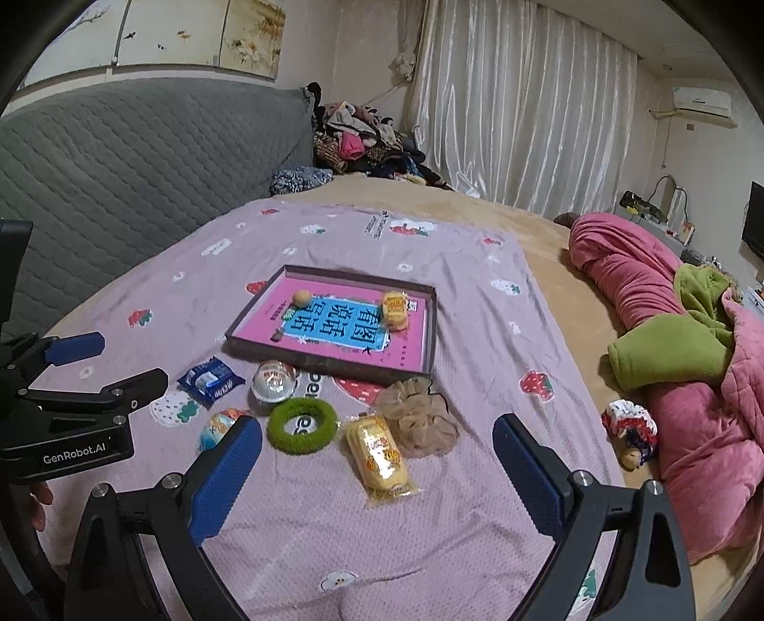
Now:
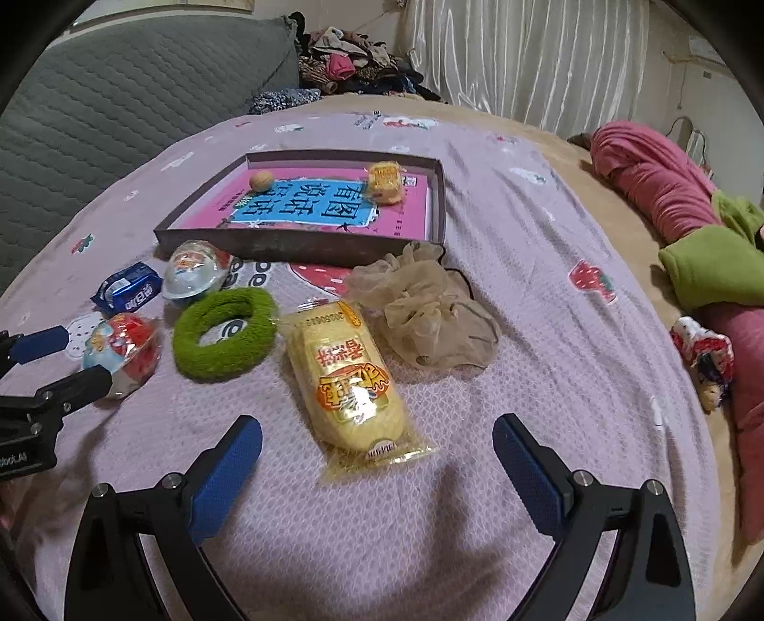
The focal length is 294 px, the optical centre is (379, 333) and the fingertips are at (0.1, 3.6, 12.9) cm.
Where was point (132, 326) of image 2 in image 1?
[236, 416]
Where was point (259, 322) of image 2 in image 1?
[329, 423]
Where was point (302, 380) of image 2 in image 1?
[357, 457]
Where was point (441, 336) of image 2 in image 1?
[427, 434]
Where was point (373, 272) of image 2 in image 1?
[392, 398]
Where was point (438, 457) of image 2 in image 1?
[423, 494]
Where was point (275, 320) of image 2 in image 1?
[338, 422]
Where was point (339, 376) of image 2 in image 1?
[377, 455]
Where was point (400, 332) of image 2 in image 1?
[406, 433]
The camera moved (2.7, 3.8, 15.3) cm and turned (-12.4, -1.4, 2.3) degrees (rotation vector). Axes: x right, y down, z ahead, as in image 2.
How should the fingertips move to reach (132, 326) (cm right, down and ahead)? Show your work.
Same point in image 1: (236, 416)
Lens distortion: too large to triangulate
Estimated depth ≈ 14.0 cm
Right of the camera ≈ -16.0 cm
Down from the camera ≈ -0.5 cm
From the fingertips = (right, down, depth) - fingertips = (-16.0, -0.5, 14.0) - (0.1, 3.6, 12.9) = (-16.1, -4.1, 1.1) cm
If I closed now, would that point be between the fingertips? no
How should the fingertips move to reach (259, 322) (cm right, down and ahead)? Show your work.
Same point in image 1: (329, 423)
Lens distortion: small
Without the rotation = (329, 423) rotated by (12.4, 1.4, -2.3) degrees = (341, 358)
Parallax in x = 341 - 259 = 82 px
Pixels from centre = 341 - 379 = -38 px
Depth = (focal length × move right - pixels from centre × move ahead) / parallax = (294 × 2.7 - (-38) × 15.3) / 82 = (793.8 - (-581.4)) / 82 = 1375.2 / 82 = 16.8 cm
Right of the camera ≈ -7.2 cm
Down from the camera ≈ -0.7 cm
From the fingertips = (right, down, depth) - fingertips = (-7.2, -0.7, 16.8) - (0.1, 3.6, 12.9) = (-7.3, -4.3, 3.9) cm
If I closed now, would that point be between the fingertips? no
